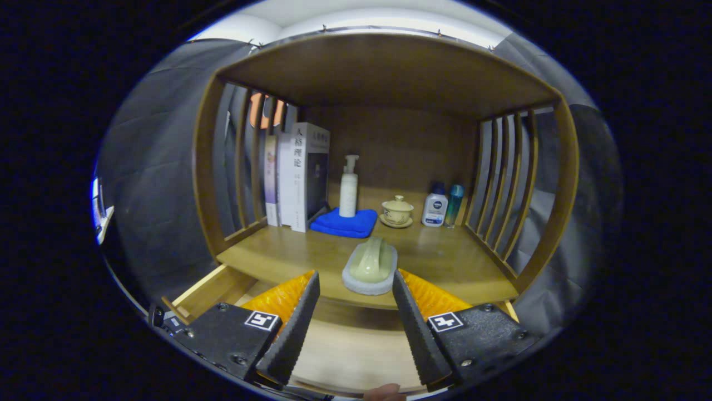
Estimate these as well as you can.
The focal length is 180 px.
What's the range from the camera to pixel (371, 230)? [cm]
Close to 42.7 centimetres.
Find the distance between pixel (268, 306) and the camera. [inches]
Estimated at 3.3 inches.
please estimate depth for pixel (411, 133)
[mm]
The depth is 449 millimetres.
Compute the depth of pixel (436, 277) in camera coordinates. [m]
That's 0.244 metres.
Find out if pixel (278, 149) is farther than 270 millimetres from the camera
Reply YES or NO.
YES.
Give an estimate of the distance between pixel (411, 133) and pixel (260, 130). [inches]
Best guess: 15.4 inches.
